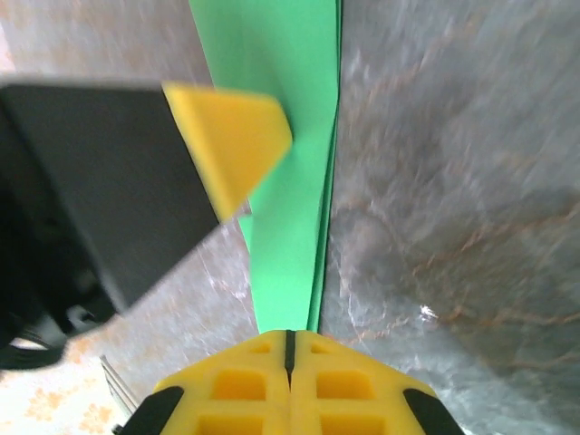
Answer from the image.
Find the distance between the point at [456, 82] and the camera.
7.3 cm

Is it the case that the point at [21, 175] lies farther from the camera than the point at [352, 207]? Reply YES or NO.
NO

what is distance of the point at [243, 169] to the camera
9.4 cm

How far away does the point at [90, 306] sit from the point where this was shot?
9.2 cm

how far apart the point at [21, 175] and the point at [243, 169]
5.0 cm

